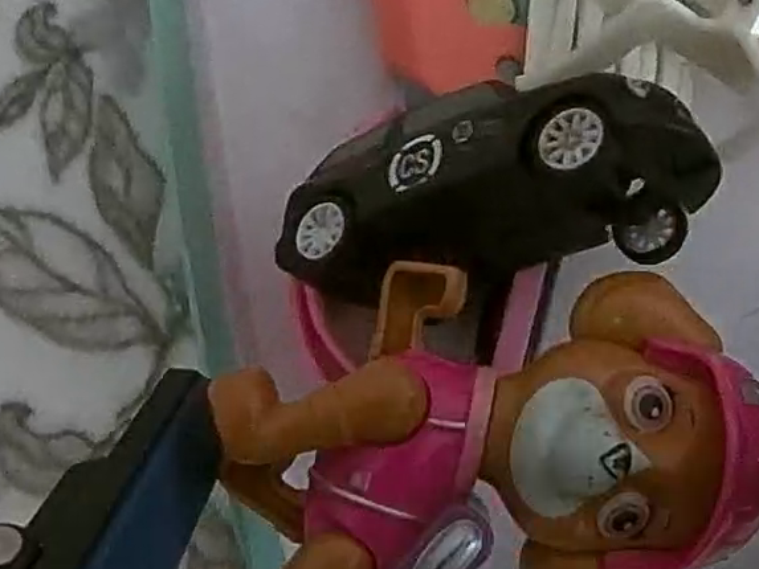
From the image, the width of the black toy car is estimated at 0.032 meters.
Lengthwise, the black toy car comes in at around 0.070 meters.
